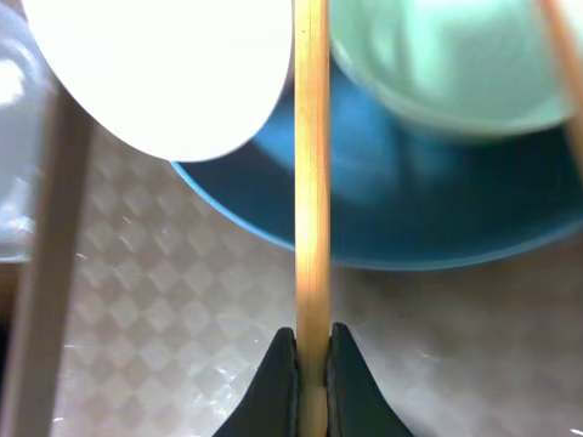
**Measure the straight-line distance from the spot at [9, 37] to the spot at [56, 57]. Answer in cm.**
Approximately 13.3 centimetres.

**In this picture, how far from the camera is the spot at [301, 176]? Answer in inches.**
3.2 inches, roughly.

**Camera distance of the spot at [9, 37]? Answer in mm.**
I'd estimate 212 millimetres.

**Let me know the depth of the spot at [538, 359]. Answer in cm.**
The spot at [538, 359] sits about 14.7 centimetres away.

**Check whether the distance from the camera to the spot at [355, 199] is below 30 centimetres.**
Yes.

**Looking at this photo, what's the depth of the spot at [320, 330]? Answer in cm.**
The camera is 8.2 centimetres from the spot at [320, 330].

